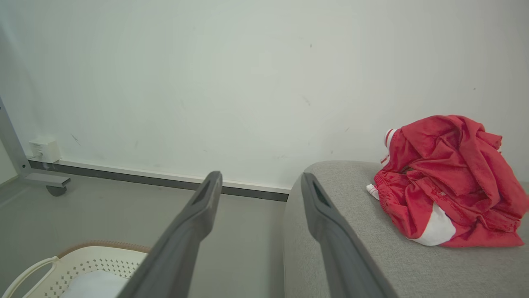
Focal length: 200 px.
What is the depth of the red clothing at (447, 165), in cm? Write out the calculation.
Real span ≈ 18.3 cm
Opposite edges: (447, 115), (447, 246)
Apparent span = 246 - 115 = 131 px
Depth = focal length * real span / apparent span = 200 * 18.3 / 131 = 27.9 cm
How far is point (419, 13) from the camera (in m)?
0.53
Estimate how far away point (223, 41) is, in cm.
60.5
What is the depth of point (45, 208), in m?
0.69
